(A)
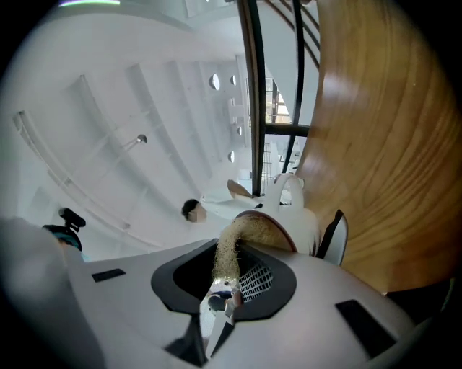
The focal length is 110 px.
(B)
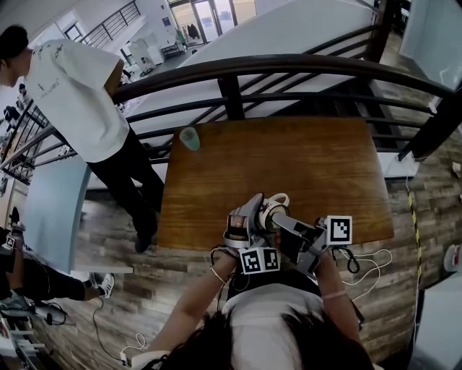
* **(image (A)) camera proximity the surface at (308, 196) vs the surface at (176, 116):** The surface at (308, 196)
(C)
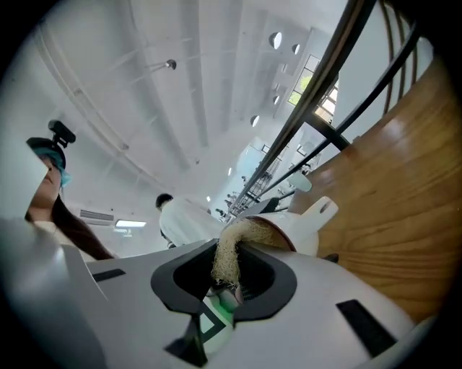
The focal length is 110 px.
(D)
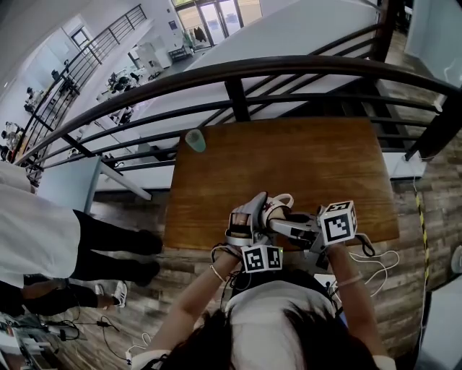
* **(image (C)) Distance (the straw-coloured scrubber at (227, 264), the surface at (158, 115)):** 3.15 m
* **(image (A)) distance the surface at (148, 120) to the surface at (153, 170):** 1.33 m
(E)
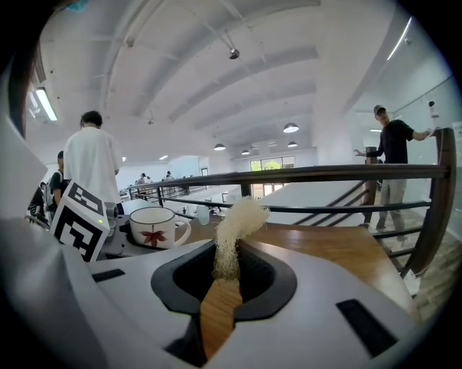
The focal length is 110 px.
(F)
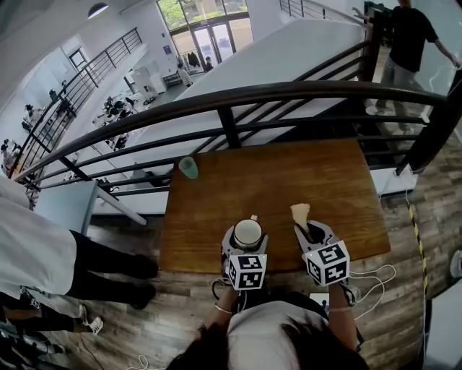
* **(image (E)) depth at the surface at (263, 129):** 4.46 m
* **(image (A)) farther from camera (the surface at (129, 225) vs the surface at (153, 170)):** The surface at (153, 170)
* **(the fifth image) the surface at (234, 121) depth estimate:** 4.05 m
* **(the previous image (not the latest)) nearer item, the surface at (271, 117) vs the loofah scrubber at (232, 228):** The loofah scrubber at (232, 228)
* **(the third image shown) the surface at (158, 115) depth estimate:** 2.10 m
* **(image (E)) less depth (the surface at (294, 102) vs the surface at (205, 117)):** The surface at (294, 102)
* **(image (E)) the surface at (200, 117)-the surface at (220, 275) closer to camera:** The surface at (220, 275)
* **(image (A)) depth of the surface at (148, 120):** 2.15 m
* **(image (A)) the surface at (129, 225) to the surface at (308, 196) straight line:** 3.21 m
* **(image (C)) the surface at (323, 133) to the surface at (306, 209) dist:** 0.38 m
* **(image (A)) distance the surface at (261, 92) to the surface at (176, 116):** 3.45 m
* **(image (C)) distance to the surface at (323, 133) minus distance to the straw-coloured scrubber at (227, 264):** 0.32 m
